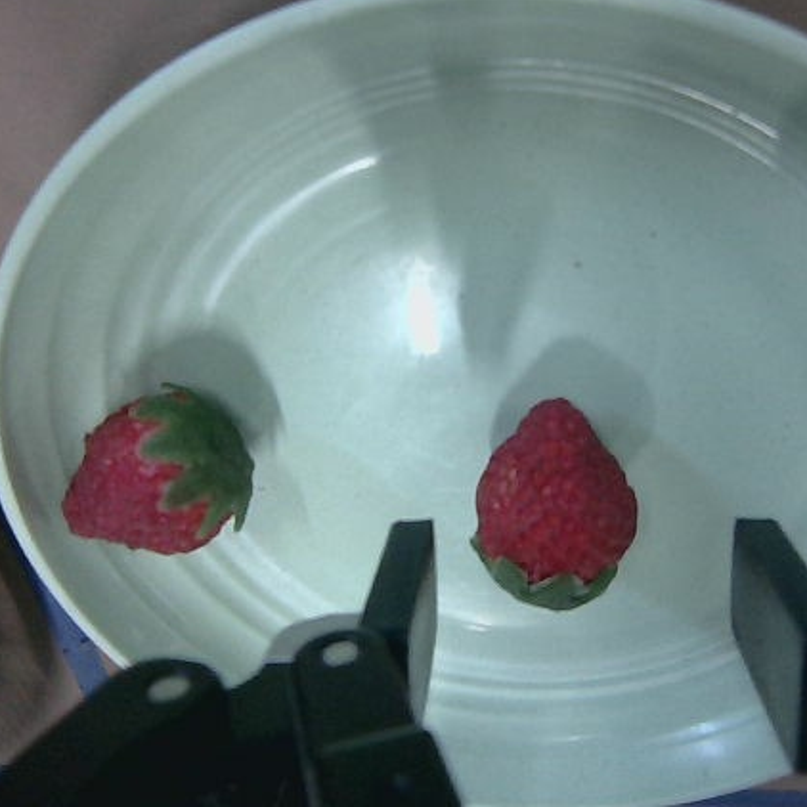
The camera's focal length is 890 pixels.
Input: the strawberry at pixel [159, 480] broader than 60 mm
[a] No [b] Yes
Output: [a]
